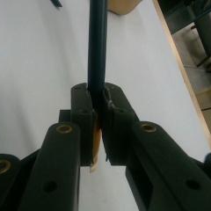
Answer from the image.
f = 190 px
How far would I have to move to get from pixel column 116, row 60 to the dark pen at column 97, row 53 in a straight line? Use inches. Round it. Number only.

6

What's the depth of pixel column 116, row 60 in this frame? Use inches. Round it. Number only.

10

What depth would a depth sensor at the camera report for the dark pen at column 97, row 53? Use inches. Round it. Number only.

4

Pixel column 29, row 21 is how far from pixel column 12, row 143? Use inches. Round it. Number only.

4

